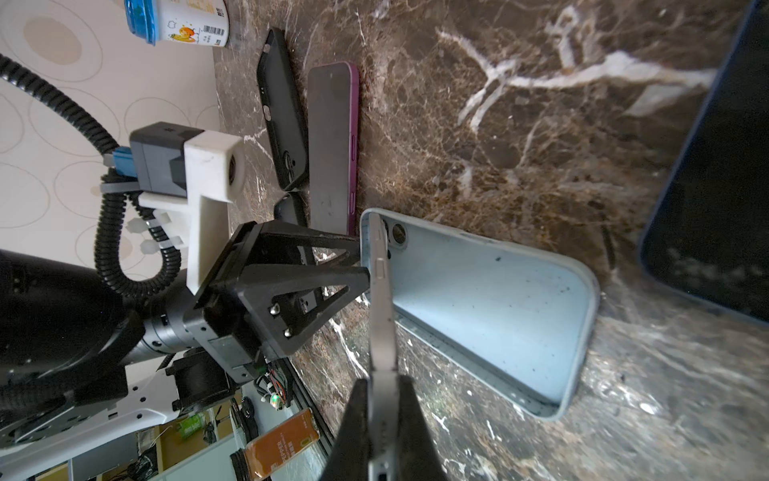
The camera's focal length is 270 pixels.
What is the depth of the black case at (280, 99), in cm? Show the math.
Physical size: about 15.8 cm
Endpoints: (267, 36), (299, 187)
Apparent size = sqrt((299 - 267)^2 + (187 - 36)^2) = 154 px
Distance = focal length * physical size / apparent size = 270 * 15.8 / 154 = 27.7 cm
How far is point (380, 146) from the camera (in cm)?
19.4
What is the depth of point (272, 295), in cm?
16.5
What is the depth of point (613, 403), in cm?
11.1
